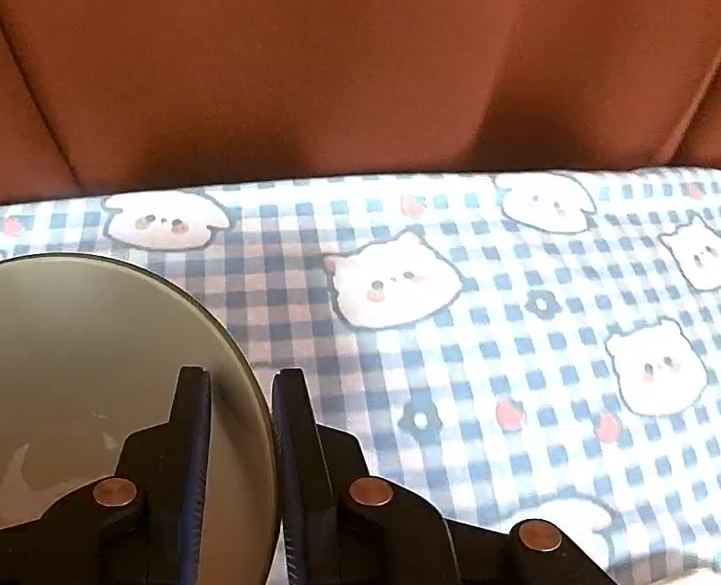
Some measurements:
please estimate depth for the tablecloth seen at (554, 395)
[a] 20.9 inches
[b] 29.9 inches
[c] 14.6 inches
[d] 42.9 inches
c
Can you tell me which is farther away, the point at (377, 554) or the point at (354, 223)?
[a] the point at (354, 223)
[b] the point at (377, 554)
a
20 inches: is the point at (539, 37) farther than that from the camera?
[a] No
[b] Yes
a
